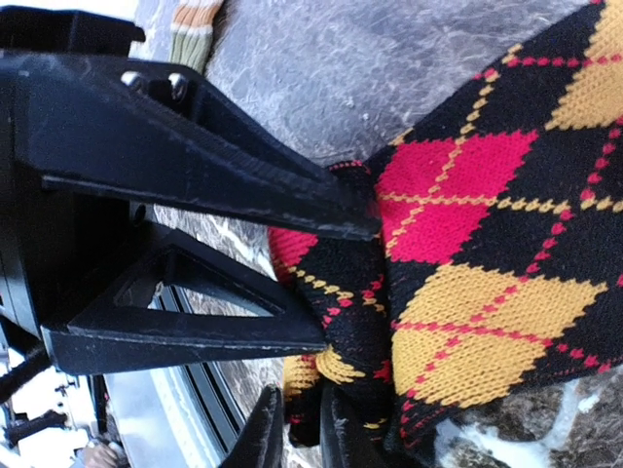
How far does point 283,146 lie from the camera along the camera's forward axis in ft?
0.27

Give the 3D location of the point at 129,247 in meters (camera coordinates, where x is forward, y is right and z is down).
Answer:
(0.102, -0.058, 0.005)

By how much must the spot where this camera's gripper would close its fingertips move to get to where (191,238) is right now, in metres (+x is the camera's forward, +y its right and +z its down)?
(0.022, -0.041, -0.050)

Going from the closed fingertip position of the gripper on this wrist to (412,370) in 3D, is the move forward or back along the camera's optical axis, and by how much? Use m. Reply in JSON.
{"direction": "back", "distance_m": 0.023}

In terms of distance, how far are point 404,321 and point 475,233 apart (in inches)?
1.04

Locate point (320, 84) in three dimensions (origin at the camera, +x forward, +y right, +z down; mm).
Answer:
(115, 7, -55)

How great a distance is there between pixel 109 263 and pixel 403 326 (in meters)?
0.09

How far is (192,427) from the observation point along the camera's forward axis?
7.94 inches

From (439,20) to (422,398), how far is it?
102 millimetres

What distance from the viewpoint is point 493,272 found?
6.4 cm

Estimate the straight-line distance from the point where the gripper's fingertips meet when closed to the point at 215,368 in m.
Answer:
0.10

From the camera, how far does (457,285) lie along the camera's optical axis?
0.224 ft

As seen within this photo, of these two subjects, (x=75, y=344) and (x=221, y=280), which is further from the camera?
(x=221, y=280)

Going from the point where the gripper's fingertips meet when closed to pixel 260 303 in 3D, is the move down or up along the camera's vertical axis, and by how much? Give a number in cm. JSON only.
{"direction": "up", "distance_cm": 3.1}

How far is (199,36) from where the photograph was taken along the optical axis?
0.19 metres

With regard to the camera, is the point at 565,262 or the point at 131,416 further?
the point at 131,416

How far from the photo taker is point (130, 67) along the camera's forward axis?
0.218ft

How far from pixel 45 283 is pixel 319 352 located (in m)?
0.07

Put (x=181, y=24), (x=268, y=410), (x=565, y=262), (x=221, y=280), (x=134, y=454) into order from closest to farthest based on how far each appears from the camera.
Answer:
(x=565, y=262) < (x=268, y=410) < (x=221, y=280) < (x=181, y=24) < (x=134, y=454)

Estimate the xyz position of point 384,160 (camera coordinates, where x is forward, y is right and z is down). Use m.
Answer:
(0.088, 0.022, -0.020)

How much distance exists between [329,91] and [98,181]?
0.285 feet

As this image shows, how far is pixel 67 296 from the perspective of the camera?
0.237ft

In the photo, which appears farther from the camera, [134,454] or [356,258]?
[134,454]

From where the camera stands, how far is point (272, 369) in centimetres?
13.7

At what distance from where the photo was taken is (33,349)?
2.99 inches

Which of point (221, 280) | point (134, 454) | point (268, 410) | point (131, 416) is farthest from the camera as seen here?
point (134, 454)

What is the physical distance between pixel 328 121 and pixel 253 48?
73 millimetres
